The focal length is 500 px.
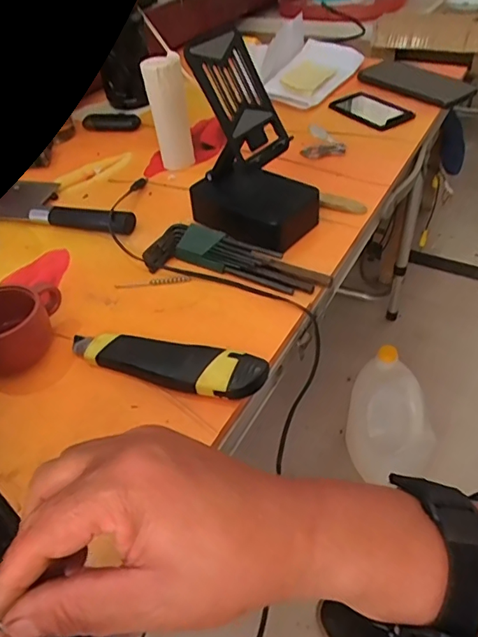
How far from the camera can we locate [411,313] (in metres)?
1.131

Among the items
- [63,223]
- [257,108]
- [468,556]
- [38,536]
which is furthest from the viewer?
[63,223]

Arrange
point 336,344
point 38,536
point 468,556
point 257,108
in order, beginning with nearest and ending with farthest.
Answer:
point 38,536 < point 468,556 < point 257,108 < point 336,344

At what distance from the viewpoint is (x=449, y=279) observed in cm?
121.6

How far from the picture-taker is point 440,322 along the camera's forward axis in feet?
3.689

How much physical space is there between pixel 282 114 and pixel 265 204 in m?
0.245

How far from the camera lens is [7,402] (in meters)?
0.376

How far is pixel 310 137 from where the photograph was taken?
632 mm

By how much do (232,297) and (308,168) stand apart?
0.250 metres

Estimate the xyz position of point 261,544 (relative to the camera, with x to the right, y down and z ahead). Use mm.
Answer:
(9, 90, 196)

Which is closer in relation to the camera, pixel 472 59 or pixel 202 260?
pixel 202 260

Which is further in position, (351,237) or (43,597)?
(351,237)

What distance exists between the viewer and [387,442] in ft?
2.495

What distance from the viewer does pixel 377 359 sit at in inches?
29.95

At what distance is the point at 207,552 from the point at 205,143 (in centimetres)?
57.1

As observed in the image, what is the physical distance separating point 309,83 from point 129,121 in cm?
27.3

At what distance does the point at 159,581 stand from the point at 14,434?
211 millimetres

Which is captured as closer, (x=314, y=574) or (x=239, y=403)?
(x=314, y=574)

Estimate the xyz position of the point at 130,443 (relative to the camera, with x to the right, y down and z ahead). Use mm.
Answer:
(-46, 53, 211)

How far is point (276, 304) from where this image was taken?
42.9cm

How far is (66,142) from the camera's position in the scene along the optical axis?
0.695 meters

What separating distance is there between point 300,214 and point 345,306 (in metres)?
0.675

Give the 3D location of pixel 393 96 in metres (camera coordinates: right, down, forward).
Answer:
(0.216, -0.310, 0.692)
